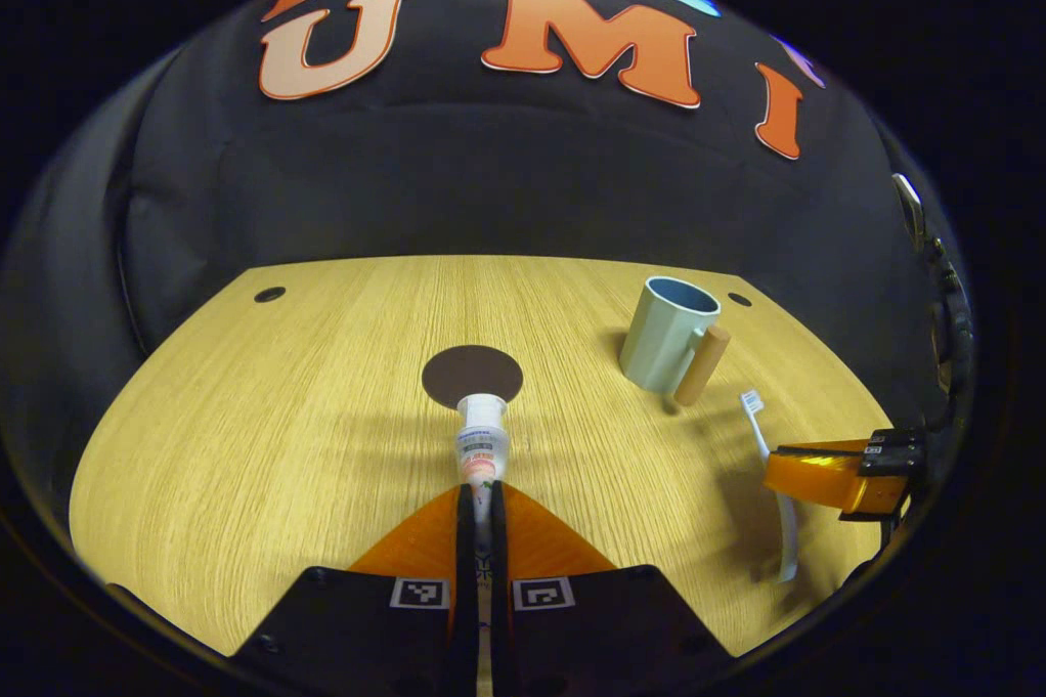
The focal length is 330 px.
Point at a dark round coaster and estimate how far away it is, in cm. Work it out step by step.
Location: (466, 371)
Edge pixels: (422, 382), (520, 369)
Size in pixels = √((520 - 422)² + (382 - 369)²) = 99 px
Actual size ≈ 9.8 cm
Distance = focal length × actual size / size in pixels = 330 × 9.8 / 99 = 32.7 cm
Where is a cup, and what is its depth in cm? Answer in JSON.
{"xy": [674, 316], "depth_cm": 24.8}
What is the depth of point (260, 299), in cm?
43.8
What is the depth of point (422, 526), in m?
0.10
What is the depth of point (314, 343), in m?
0.35
